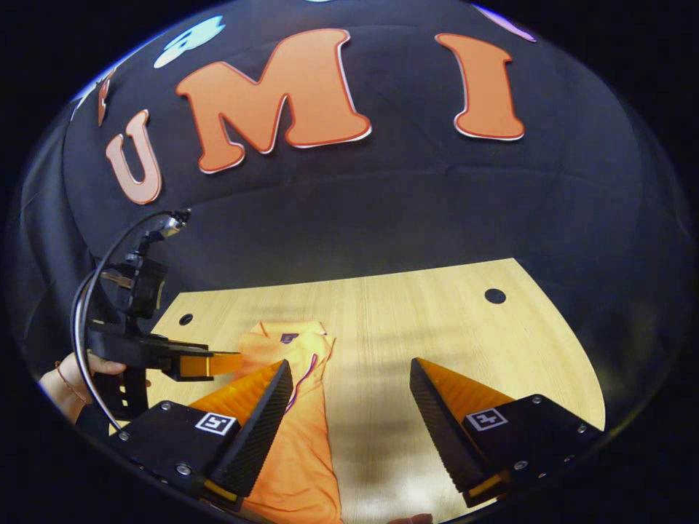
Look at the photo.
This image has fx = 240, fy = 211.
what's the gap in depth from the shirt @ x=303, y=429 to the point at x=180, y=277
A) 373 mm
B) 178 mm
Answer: A
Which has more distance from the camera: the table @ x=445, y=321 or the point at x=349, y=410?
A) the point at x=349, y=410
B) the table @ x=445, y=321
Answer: B
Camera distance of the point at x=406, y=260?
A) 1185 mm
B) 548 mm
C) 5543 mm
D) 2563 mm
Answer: B
